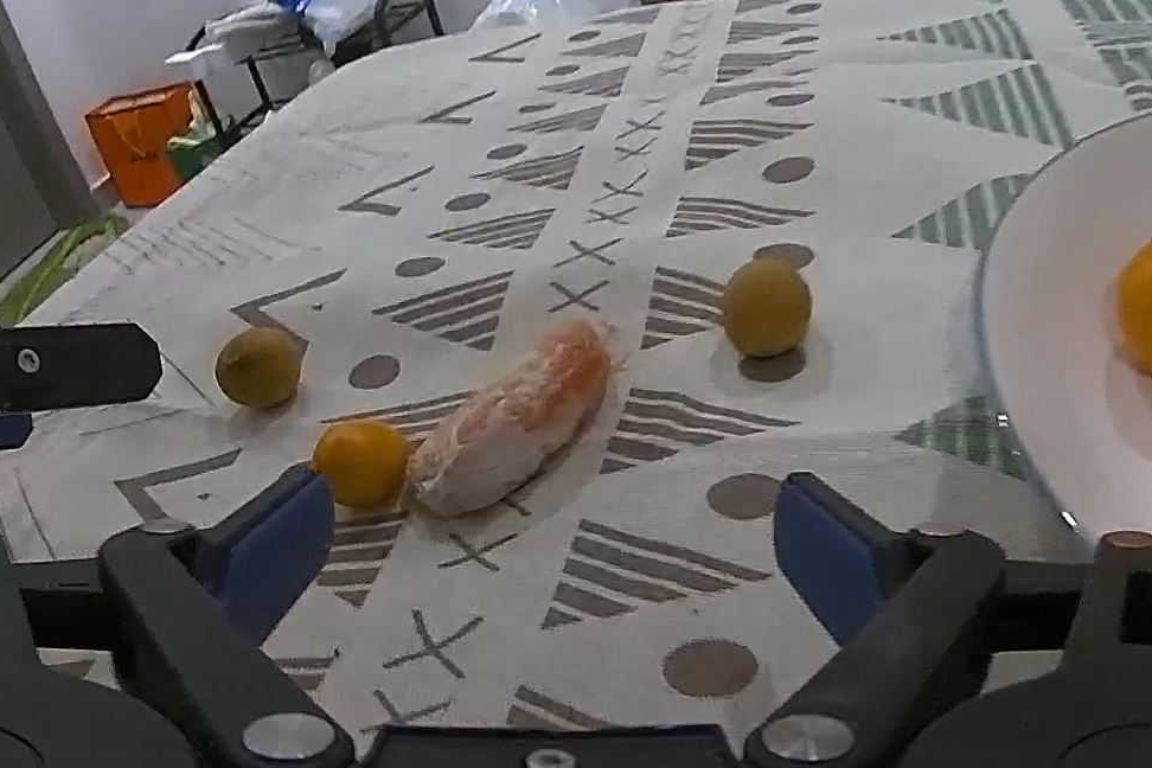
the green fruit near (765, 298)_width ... 0.024 metres.
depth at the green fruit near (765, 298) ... 0.233 metres.
